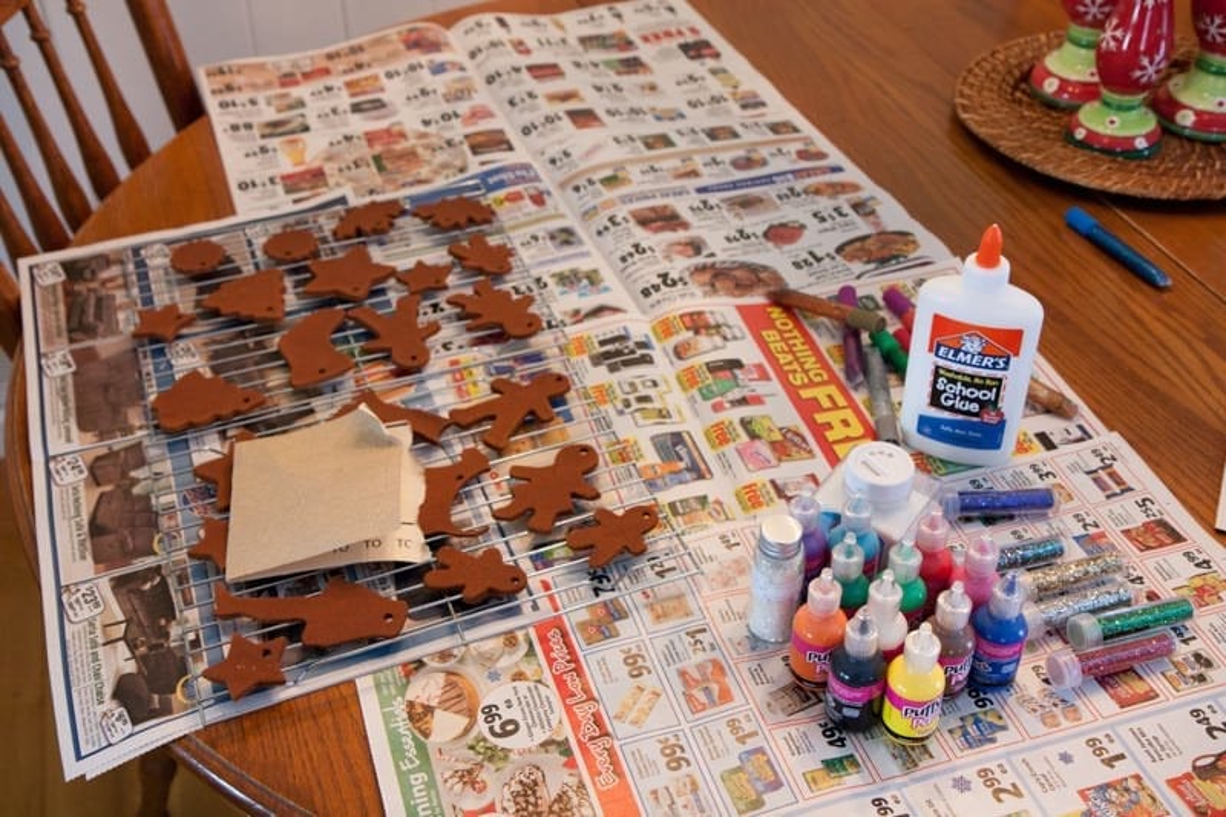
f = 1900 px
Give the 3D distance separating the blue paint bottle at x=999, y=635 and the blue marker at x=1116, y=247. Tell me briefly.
The distance is about 19.1in.
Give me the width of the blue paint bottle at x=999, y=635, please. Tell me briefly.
It measures about 1.3in.
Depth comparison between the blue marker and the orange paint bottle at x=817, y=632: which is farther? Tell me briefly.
That would be the blue marker.
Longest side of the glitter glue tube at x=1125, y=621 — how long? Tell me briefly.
That's around 3.1in.
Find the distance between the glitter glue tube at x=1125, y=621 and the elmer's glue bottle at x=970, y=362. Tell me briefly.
Estimated: 7.9in.
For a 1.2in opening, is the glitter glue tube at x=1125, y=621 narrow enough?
yes
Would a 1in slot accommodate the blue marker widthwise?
yes
